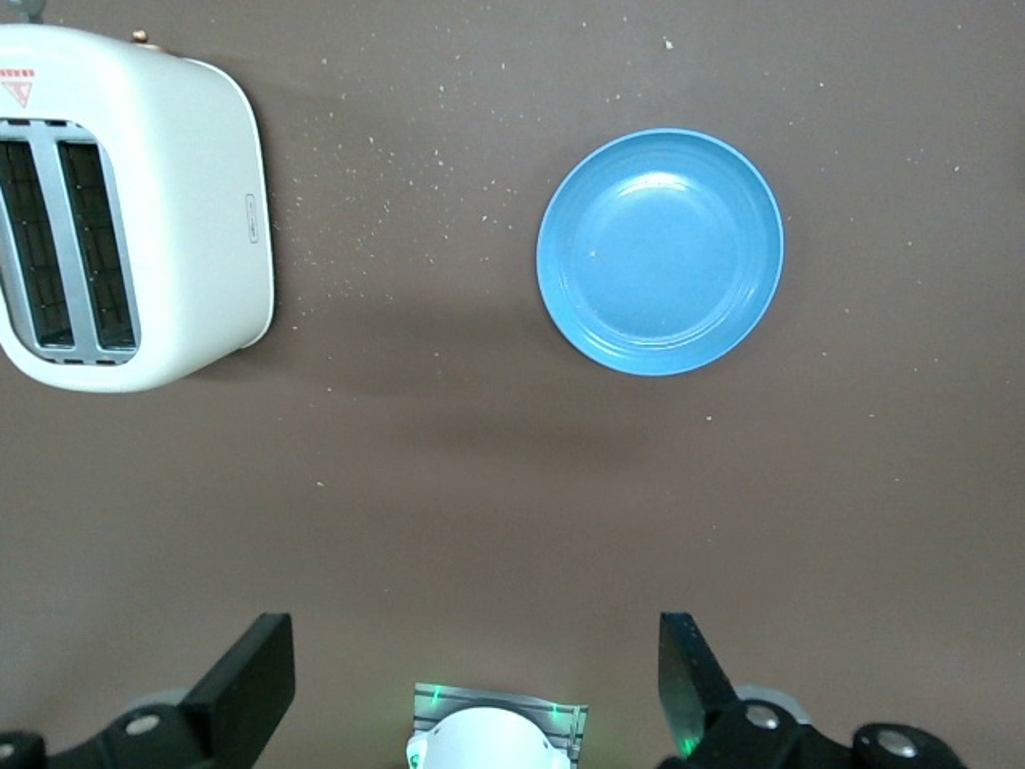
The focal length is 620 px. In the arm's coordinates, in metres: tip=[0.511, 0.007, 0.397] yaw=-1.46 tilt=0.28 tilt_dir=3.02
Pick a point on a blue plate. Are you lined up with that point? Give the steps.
Blue plate: at (660, 241)
Where the gripper would land: (534, 300)
Gap right in the picture ≈ 0.105 m
Gap up in the picture ≈ 0.050 m
Picture right, in the arm's axes = (cos(yaw), sin(yaw)) = (cos(-1.46), sin(-1.46)) = (0.111, -0.994)
Picture up, in the arm's axes = (-sin(yaw), cos(yaw)) = (0.994, 0.111)
Move = gap right × picture right + gap up × picture up = 0.105 × (0.111, -0.994) + 0.050 × (0.994, 0.111) = (0.061, -0.099) m
Target = tip + move = (0.511, 0.007) + (0.061, -0.099) = (0.572, -0.092) m
Length of the move = √(0.061² + (-0.099)²) = 0.116 m
Lined up (within 0.02 m)? 0.116 ≥ 0.02, so no
